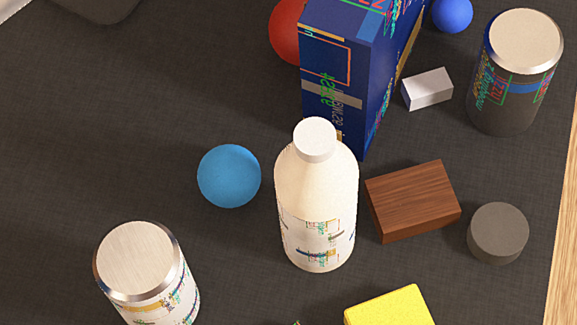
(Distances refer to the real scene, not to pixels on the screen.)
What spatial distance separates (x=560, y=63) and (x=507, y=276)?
0.23m

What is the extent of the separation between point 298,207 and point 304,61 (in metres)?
0.12

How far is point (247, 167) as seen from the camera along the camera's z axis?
790 mm

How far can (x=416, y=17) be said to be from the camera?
2.762ft

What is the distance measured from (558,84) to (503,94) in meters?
0.12

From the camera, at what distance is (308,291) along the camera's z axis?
792 mm

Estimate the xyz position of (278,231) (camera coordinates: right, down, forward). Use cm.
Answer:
(-0.9, 6.2, 81.7)

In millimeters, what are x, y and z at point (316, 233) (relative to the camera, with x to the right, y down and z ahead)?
(22, 55, 712)

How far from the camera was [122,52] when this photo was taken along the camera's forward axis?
0.91 meters

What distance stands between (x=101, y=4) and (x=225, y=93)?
0.530 ft

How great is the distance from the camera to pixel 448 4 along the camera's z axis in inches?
34.13

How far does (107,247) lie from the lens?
2.254 ft

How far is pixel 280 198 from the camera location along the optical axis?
0.69 meters

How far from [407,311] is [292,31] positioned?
10.87 inches

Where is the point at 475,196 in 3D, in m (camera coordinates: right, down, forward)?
(0.170, 0.030, 0.824)

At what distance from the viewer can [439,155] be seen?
843 mm

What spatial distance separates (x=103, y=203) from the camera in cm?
83.6
